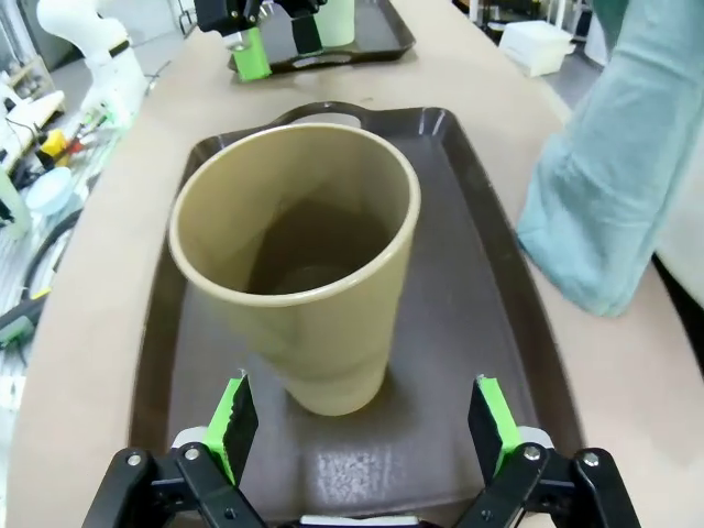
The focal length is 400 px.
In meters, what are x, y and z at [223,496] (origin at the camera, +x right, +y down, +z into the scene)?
(-0.029, 0.048, 0.073)

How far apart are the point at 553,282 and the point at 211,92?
0.521m

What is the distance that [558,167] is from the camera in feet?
0.893

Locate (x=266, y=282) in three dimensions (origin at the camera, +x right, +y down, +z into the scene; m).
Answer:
(-0.048, 0.004, 0.207)

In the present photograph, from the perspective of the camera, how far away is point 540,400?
0.763 ft

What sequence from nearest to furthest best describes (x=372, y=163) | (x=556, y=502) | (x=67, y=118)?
1. (x=556, y=502)
2. (x=372, y=163)
3. (x=67, y=118)

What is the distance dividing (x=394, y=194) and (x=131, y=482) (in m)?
0.130

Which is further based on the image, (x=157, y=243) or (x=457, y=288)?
(x=157, y=243)

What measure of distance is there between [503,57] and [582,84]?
2.271 m

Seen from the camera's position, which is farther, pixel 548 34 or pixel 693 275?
pixel 548 34

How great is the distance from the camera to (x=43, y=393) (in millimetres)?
262

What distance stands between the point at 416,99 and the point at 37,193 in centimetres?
72.1

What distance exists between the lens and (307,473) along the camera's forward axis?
22.3 centimetres

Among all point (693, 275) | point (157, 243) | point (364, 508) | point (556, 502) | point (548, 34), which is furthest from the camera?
point (548, 34)

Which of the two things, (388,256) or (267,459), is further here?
(267,459)

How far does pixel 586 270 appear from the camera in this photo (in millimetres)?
265

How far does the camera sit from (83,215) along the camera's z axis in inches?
15.49

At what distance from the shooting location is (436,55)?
1.765ft

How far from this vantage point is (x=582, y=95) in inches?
81.75

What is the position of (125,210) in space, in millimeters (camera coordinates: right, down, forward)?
(-256, -70, 387)

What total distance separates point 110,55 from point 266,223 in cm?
81.1

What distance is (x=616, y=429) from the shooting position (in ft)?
0.721
